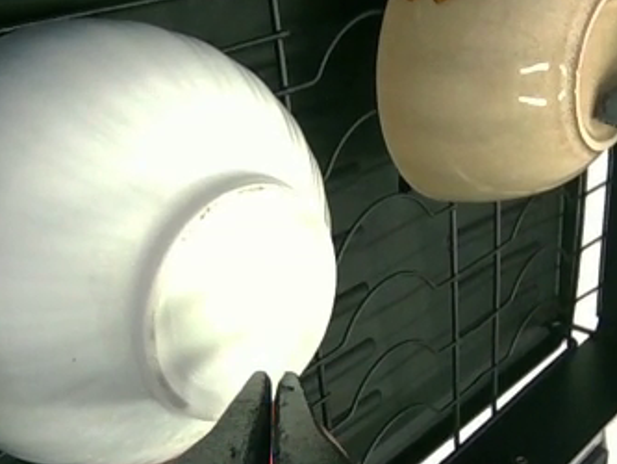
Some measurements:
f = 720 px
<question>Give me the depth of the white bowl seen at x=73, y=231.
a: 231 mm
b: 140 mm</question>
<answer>b</answer>
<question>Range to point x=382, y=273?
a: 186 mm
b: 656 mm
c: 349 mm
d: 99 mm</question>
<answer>c</answer>
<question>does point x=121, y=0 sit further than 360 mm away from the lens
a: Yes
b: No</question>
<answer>b</answer>
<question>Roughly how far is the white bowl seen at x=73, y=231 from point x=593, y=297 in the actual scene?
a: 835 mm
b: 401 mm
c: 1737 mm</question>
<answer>b</answer>
